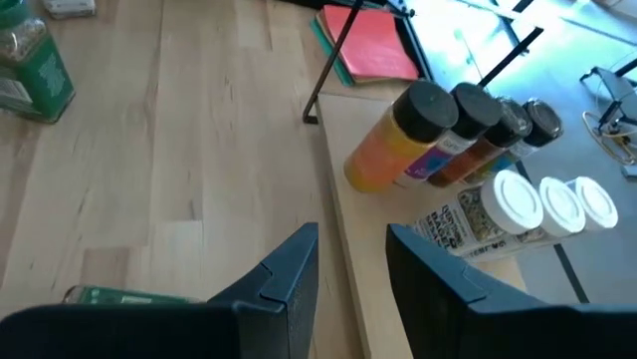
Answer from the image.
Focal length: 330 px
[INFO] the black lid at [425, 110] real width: 1.7 inches.
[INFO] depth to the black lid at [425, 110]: 9.0 inches.
